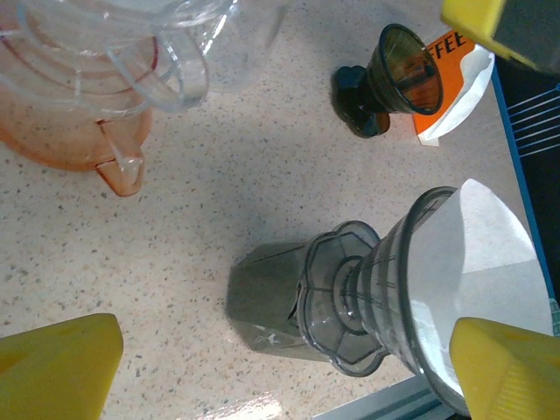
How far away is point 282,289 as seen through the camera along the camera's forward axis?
213mm

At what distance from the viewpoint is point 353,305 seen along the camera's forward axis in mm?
194

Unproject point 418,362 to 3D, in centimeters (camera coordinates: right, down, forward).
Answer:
(5.3, 5.9, 13.0)

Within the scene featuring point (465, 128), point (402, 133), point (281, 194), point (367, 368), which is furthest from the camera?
point (465, 128)

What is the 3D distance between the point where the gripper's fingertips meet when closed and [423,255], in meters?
0.074

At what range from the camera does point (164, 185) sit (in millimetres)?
268

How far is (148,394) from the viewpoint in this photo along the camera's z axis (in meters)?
0.228

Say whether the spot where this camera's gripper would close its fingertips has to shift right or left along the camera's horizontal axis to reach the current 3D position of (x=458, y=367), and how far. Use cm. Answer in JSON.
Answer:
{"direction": "right", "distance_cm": 4.6}

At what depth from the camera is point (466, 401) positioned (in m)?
0.086

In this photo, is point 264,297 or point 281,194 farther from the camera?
point 281,194

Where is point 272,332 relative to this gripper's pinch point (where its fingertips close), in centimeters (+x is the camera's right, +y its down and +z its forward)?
(-0.6, 4.6, 12.8)

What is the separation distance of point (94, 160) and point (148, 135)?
47 millimetres

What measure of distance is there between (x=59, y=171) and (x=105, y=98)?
9.1 centimetres

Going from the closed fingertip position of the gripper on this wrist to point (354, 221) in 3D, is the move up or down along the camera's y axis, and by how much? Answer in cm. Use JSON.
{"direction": "up", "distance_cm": 2.6}

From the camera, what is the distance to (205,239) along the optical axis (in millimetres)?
277

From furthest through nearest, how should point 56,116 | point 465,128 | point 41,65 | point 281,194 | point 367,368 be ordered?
1. point 465,128
2. point 281,194
3. point 56,116
4. point 367,368
5. point 41,65

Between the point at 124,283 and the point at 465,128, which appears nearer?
the point at 124,283

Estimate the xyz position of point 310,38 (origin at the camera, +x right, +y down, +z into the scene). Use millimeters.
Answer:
(36, -206, 408)

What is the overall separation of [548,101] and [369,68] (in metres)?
0.542

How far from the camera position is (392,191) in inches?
16.88

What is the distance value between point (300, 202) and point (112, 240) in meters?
0.175

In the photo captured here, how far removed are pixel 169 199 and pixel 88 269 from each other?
76 mm

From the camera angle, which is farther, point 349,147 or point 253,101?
point 349,147

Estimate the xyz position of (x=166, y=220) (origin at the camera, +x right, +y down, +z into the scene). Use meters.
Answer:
(-0.087, 0.008, 0.263)

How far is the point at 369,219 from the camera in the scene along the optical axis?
1.287ft

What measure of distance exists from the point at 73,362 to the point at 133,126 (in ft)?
0.716

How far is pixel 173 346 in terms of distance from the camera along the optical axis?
24.5 cm
